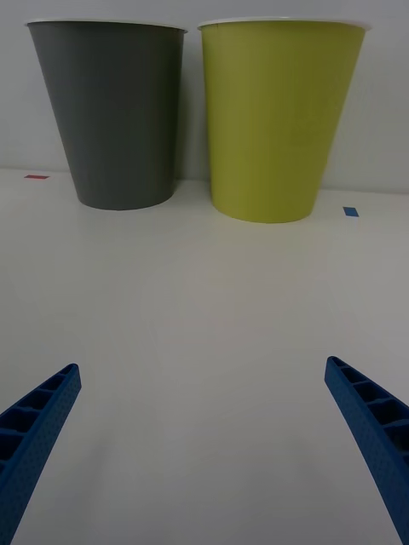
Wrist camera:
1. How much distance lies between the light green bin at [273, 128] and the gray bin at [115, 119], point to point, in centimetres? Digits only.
20
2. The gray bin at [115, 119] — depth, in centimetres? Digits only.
42
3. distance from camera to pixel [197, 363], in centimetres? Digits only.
25
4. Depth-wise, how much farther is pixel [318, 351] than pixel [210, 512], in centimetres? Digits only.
10
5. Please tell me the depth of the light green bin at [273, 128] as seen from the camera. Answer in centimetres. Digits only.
40
